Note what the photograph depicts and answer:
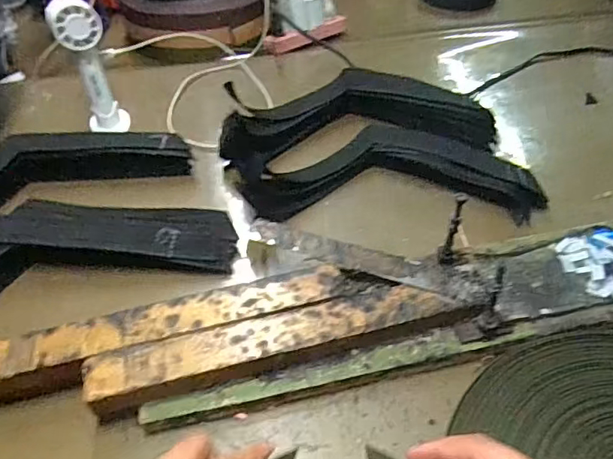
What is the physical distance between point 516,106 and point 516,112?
0.065ft

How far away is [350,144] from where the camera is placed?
632 millimetres

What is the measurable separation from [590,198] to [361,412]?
1.201ft

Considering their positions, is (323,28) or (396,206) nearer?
(396,206)

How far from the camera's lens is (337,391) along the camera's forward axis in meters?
0.422

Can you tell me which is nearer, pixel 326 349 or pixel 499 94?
pixel 326 349

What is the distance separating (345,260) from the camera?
46.4 centimetres

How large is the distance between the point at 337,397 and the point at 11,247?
0.341 meters

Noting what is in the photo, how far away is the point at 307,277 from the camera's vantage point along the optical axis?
1.489 ft

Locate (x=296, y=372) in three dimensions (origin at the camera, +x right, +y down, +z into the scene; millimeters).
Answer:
(-8, 113, 416)

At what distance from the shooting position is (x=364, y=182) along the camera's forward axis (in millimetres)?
595

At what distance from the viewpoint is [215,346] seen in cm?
41.3

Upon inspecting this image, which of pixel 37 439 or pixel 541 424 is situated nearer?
pixel 541 424

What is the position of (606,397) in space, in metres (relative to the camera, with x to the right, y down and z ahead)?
(0.222, 0.125, 0.378)

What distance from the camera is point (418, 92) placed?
674 mm

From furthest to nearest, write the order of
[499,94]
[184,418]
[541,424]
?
1. [499,94]
2. [184,418]
3. [541,424]

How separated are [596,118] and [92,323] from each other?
67.4cm

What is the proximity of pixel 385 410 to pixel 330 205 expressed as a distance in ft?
0.766

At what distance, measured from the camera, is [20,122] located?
833mm

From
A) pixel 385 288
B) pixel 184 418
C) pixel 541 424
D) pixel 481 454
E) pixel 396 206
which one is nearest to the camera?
pixel 481 454

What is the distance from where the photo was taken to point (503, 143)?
25.14 inches

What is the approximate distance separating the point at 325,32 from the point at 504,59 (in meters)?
0.629

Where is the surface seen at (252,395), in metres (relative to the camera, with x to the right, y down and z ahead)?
(-0.041, 0.128, 0.406)
